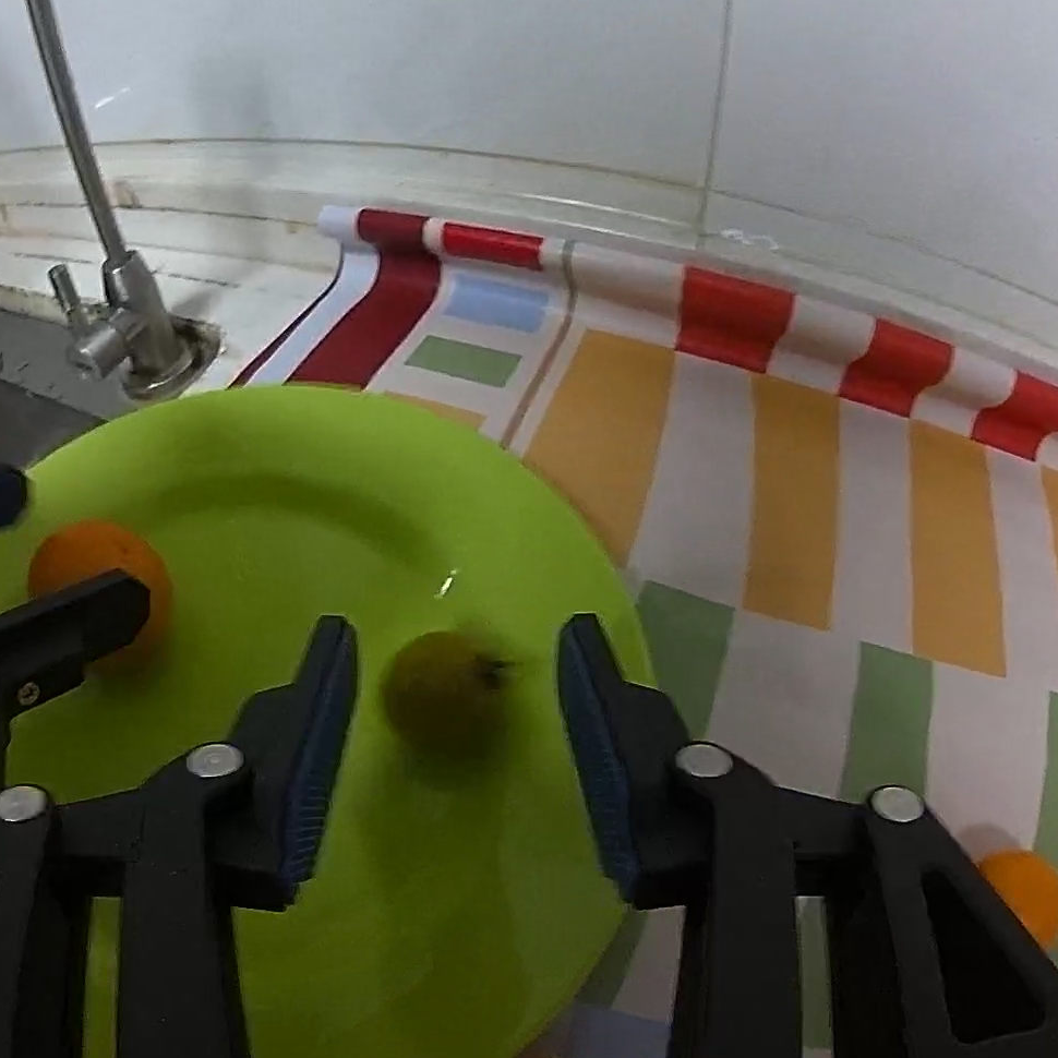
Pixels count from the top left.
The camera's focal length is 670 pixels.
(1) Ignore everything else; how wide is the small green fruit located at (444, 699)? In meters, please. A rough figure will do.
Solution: 0.03m
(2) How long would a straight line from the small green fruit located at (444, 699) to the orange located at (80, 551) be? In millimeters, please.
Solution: About 99mm, straight-line.
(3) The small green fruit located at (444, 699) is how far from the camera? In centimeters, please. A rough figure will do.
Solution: Close to 14cm.
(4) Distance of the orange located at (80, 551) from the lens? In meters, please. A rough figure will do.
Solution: The depth is 0.15m.
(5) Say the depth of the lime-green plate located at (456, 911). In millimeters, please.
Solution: Depth: 117mm.
